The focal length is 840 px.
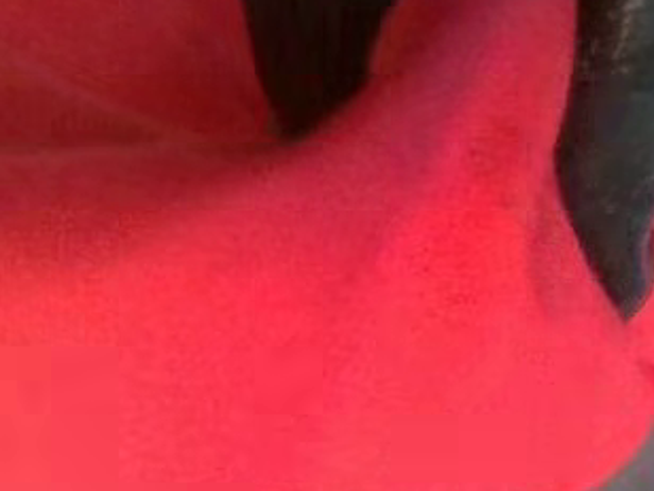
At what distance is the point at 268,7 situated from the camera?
0.217 ft

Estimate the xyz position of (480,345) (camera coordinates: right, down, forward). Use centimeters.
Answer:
(1.1, 0.7, 5.9)

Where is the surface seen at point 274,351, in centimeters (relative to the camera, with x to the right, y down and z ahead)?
(-0.4, 0.8, 5.9)

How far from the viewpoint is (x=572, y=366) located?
66 millimetres

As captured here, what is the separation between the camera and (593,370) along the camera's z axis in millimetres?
69

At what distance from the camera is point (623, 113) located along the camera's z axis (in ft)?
0.185

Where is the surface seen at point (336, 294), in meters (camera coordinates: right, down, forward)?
(0.001, 0.003, 0.058)

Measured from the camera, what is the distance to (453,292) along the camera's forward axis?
58 mm

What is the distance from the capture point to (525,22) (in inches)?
2.18

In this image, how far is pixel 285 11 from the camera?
65 mm

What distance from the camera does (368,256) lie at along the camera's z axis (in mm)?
57

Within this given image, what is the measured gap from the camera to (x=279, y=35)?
6.7 cm
